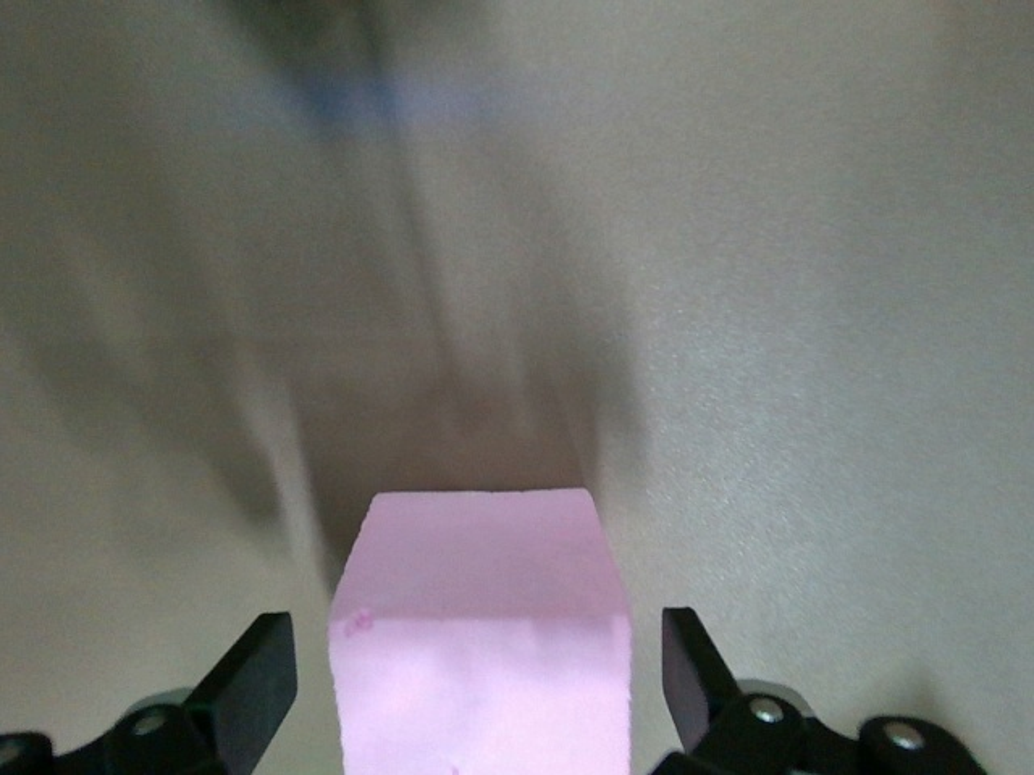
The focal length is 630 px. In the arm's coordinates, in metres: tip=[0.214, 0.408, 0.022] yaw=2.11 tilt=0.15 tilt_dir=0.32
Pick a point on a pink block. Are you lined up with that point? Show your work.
Pink block: pixel (480, 645)
Where the gripper would land: (479, 617)
Offset right in the picture ~ 0.004 m
Offset up in the picture ~ 0.017 m (measured in the arm's xy plane; from this camera angle, the point appears below the landing spot)
Picture right, in the arm's axes = (cos(yaw), sin(yaw)) = (cos(2.11), sin(2.11)) = (-0.513, 0.858)
Picture up, in the arm's axes = (-sin(yaw), cos(yaw)) = (-0.858, -0.513)
Move = offset right * picture right + offset up * picture up = 0.004 * (-0.513, 0.858) + 0.017 * (-0.858, -0.513) = (-0.017, -0.005) m
Goal = tip + move = (0.214, 0.408) + (-0.017, -0.005) = (0.197, 0.403) m
Length of the move = sqrt((-0.017)**2 + (-0.005)**2) = 0.018 m
Lined up (within 0.02 m)? 0.018 < 0.02, so yes
